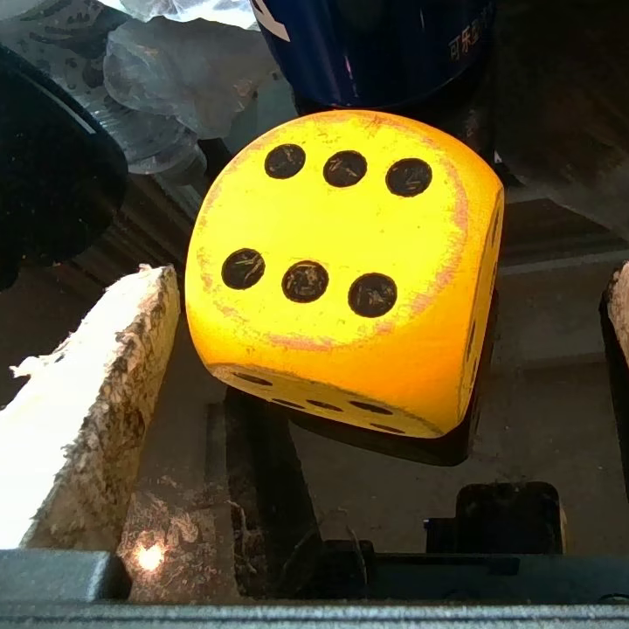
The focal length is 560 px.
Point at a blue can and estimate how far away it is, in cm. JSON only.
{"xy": [377, 48], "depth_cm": 14.3}
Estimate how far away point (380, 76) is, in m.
0.15
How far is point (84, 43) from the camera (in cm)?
22.2
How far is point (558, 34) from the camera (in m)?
0.16
